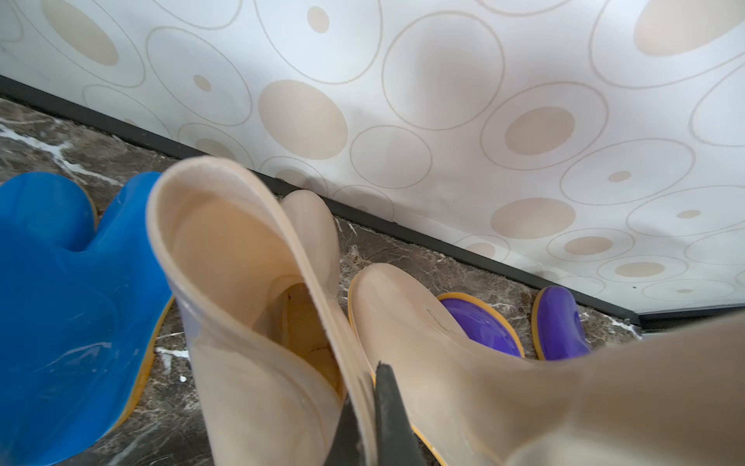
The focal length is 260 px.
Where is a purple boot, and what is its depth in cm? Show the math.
Position in the image: (560, 340)
Endpoints: (532, 331), (578, 317)
Size in pixels = √((578 - 532)² + (331 - 317)²) = 48 px
Physical size ≈ 7.2 cm
Distance from the camera = focal length · physical size / size in pixels = 260 · 7.2 / 48 = 39.0 cm
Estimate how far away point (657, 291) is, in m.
0.471
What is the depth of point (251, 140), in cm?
34.3
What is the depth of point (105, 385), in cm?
20.2
